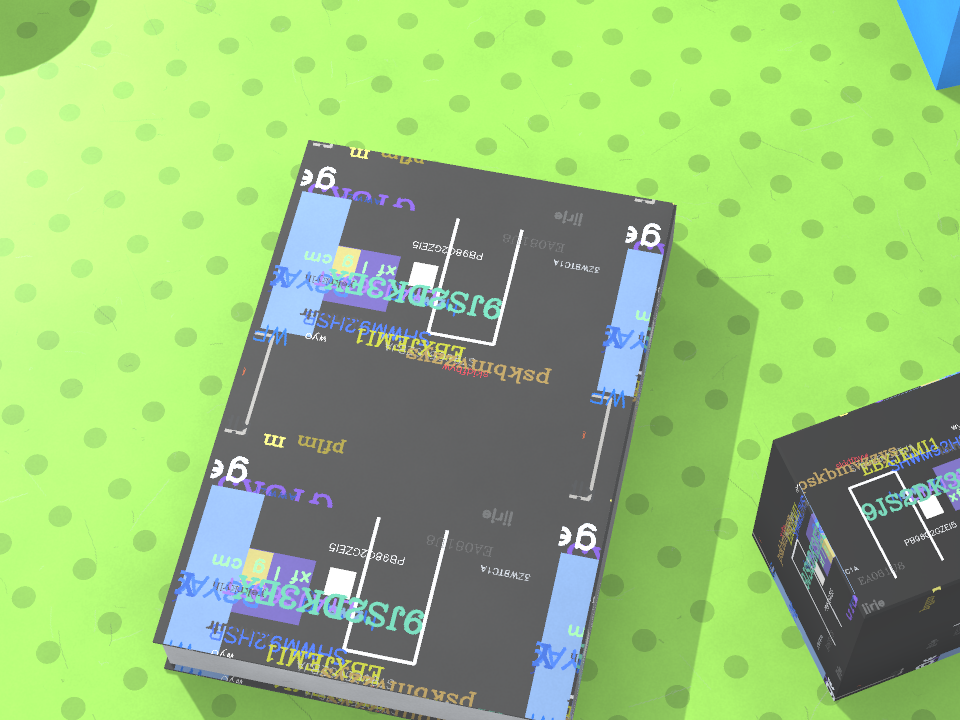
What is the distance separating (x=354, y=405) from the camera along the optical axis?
0.719 m

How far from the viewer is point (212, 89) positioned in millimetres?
812

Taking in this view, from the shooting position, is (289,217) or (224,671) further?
(289,217)

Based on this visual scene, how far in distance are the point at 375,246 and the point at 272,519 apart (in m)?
0.108

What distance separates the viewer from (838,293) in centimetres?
76.4

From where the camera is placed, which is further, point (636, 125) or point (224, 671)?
point (636, 125)

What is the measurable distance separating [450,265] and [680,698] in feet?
0.553

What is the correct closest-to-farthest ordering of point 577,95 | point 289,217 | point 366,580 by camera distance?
point 366,580 < point 289,217 < point 577,95

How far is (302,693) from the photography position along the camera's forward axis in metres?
0.696

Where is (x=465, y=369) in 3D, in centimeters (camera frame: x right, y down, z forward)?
(-0.5, 0.3, 72.4)

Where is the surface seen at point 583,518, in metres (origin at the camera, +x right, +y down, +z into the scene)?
(0.034, 0.051, 0.697)

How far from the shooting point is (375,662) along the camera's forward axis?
675 mm

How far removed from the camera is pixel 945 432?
0.655m

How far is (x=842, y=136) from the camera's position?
2.610 ft

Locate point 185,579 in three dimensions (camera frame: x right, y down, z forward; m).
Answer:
(-0.095, 0.071, 0.690)

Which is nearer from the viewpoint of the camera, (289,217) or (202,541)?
(202,541)

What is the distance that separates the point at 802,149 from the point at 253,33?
21.4 centimetres

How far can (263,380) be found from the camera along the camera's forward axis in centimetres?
72.4

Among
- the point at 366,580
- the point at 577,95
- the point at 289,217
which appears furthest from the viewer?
the point at 577,95

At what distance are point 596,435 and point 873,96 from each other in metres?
0.189

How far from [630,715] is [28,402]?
0.237 m

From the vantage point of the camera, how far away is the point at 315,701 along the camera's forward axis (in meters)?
0.696

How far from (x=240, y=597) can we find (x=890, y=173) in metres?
0.287
